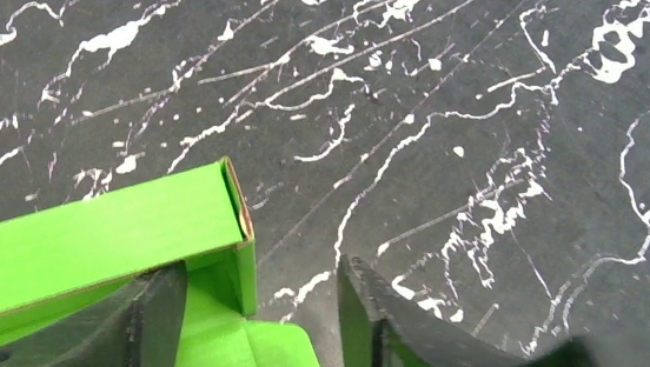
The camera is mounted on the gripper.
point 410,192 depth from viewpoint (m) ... 0.225
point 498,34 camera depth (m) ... 0.272
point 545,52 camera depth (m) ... 0.272
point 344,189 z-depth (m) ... 0.221
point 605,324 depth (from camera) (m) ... 0.212
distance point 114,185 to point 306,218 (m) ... 0.081
